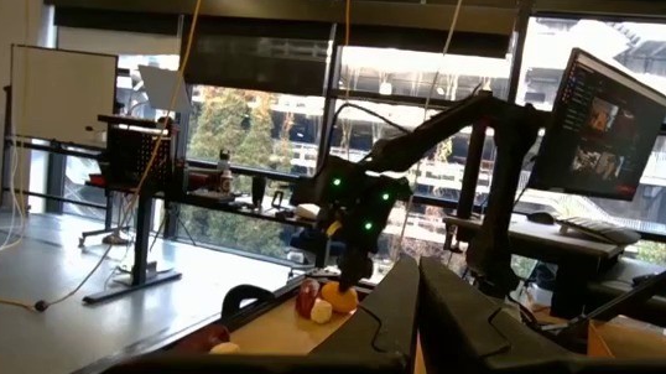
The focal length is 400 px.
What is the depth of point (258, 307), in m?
0.66
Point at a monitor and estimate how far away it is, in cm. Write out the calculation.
Pixel: (608, 109)
Opposite edges: (576, 193), (623, 72)
Size in the image = √((623 − 576)² + (193 − 72)²) = 130 px
True size ≈ 34.3 cm
Depth = focal length × true size ÷ size in the image = 400 × 34.3 ÷ 130 = 105.5 cm
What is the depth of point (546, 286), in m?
1.04
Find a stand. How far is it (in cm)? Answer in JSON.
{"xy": [146, 279], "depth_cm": 293.3}
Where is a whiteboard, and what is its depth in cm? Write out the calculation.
Pixel: (63, 94)
Opposite edges: (55, 140), (65, 50)
Size in the image = √((65 − 55)² + (140 − 50)²) = 91 px
True size ≈ 77.3 cm
Depth = focal length × true size ÷ size in the image = 400 × 77.3 ÷ 91 = 339.8 cm
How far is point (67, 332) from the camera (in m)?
2.14
